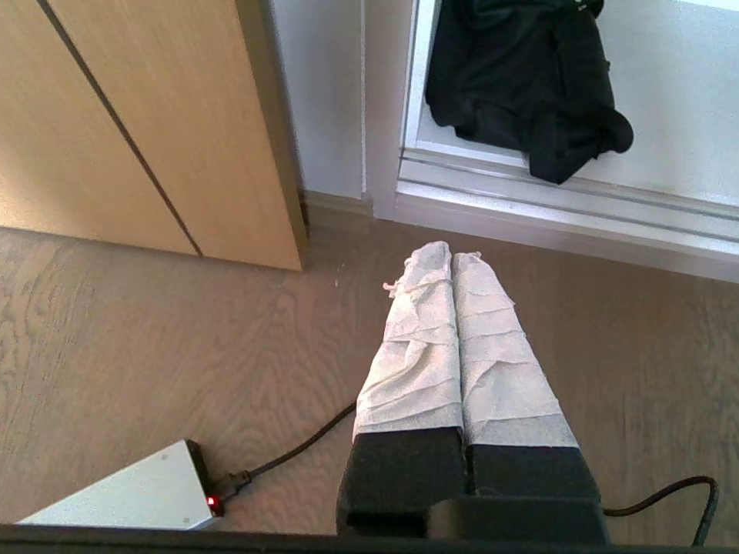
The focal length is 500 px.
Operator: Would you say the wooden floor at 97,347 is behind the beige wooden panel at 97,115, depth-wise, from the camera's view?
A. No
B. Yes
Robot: B. Yes
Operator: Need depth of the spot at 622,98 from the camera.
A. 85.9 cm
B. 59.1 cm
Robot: A. 85.9 cm
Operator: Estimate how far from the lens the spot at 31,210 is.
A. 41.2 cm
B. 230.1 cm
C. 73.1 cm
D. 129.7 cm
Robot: C. 73.1 cm
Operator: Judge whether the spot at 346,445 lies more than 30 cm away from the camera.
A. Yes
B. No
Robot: A. Yes
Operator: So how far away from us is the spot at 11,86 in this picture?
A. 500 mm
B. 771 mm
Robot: A. 500 mm
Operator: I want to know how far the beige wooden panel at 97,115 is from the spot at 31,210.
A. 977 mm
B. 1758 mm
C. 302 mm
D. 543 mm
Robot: C. 302 mm
